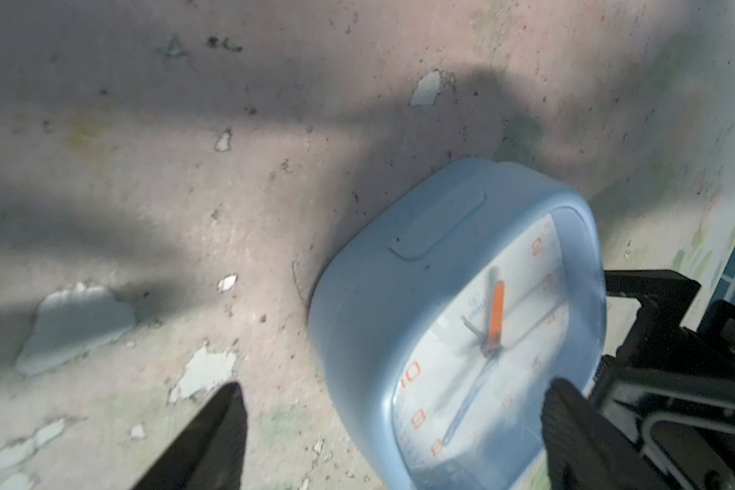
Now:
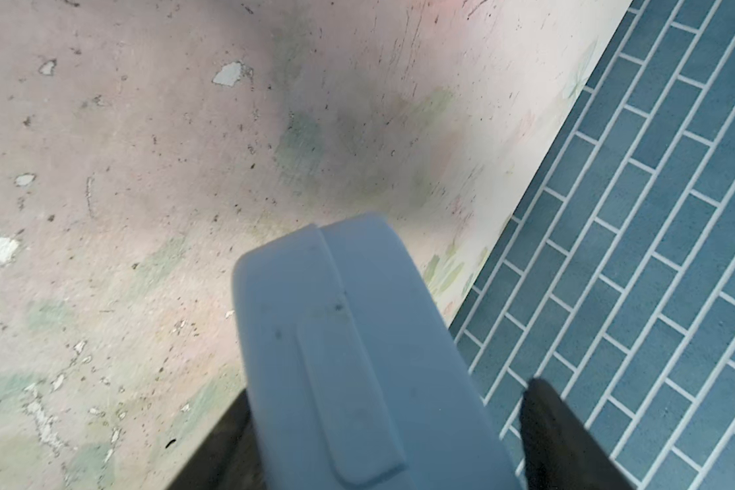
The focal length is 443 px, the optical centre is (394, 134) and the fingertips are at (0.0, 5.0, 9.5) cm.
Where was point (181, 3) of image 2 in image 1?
[359, 10]
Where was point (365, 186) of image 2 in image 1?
[595, 188]
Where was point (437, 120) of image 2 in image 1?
[675, 79]
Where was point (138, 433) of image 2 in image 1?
out of view
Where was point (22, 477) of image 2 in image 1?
out of view
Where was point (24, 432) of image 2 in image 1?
out of view
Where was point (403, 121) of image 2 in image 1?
[635, 92]
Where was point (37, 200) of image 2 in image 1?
[245, 303]
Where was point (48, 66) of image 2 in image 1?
[223, 139]
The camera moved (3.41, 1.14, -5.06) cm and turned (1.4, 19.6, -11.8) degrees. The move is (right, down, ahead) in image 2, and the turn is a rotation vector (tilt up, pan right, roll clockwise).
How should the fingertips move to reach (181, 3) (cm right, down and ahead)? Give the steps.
In image 1: (359, 10)
Lens distortion: small
Without the rotation = (359, 10) rotated by (-1.4, -19.6, 11.8) degrees = (226, -9)
Parallax in x = 226 − 181 = 45 px
Pixels from centre = 226 − 394 = -168 px
Depth = (focal length × move right − pixels from centre × move ahead) / parallax = (443 × 3.41 − (-168) × (-5.06)) / 45 = (1510.63 − 850.08) / 45 = 660.55 / 45 = 14.7 cm
Right of the camera ≈ -7.1 cm
Down from the camera ≈ -4.1 cm
Offset = (right, down, depth) − fingertips = (-7.1, -4.1, 14.7) − (0.0, 5.0, 9.5) = (-7.1, -9.1, 5.2) cm
Between the fingers? no
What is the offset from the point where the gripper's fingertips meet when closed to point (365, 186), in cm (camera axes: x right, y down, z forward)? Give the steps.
In image 1: (595, 188)
Lens distortion: small
Without the rotation = (595, 188) rotated by (-1.4, -19.6, 11.8) degrees = (418, 216)
Parallax in x = 418 − 365 = 53 px
Pixels from centre = 418 − 394 = 24 px
Depth = (focal length × move right − pixels from centre × move ahead) / parallax = (443 × 3.41 − 24 × (-5.06)) / 53 = (1510.63 − (-121.44)) / 53 = 1632.07 / 53 = 30.8 cm
Right of the camera ≈ -2.1 cm
Down from the camera ≈ 3.4 cm
Offset = (right, down, depth) − fingertips = (-2.1, 3.4, 30.8) − (0.0, 5.0, 9.5) = (-2.1, -1.6, 21.3) cm
Between the fingers? no
